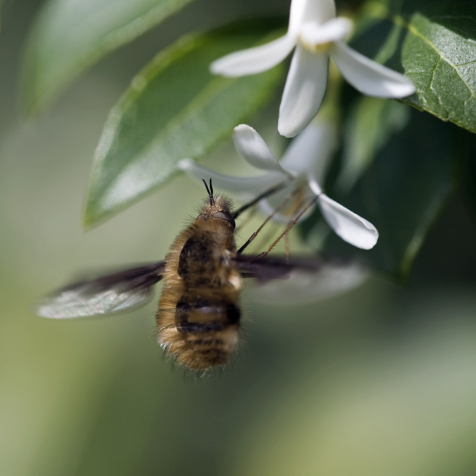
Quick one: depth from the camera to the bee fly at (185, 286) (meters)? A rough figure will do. 0.06
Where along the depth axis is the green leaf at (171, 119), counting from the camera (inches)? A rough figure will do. 3
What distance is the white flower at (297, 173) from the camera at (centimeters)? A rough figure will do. 7
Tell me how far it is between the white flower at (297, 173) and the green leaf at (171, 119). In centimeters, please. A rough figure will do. 1
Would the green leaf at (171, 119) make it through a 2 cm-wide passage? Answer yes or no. Yes
